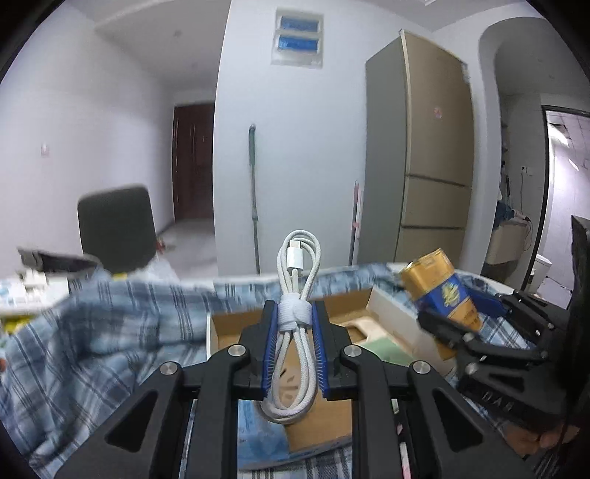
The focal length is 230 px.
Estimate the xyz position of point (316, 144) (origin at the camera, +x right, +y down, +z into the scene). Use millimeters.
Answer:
(130, -634, 1273)

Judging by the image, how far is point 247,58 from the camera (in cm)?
100.6

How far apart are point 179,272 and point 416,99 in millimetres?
2352

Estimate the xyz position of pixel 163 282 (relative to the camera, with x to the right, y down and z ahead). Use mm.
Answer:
(-181, 47, 272)

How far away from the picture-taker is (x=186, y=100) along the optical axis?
3.03 metres

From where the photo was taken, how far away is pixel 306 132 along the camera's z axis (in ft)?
4.06

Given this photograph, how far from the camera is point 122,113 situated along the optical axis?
1.59m

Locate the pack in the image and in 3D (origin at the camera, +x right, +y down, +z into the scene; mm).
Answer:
(438, 291), at (114, 34, 151)

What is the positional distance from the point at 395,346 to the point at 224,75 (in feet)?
4.96

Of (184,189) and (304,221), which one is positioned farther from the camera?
(184,189)

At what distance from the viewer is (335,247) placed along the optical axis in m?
1.51

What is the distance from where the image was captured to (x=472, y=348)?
94 mm

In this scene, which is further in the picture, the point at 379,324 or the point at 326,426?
the point at 379,324

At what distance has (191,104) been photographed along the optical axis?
3.08 m

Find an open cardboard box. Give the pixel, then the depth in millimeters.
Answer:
(236, 324), 267 millimeters

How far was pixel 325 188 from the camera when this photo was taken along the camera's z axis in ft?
4.51

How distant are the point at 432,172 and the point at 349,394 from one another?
3.818ft

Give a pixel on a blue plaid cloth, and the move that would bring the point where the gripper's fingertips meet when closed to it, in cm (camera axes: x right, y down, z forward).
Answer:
(110,324), offset (-21.2, 5.3, 5.5)

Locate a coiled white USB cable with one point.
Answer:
(296,283)

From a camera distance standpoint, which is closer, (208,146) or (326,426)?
(326,426)

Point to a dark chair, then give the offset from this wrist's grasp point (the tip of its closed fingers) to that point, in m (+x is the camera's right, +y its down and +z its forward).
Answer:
(116,224), offset (-0.724, -0.133, 0.578)

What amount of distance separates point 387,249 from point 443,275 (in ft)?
3.52
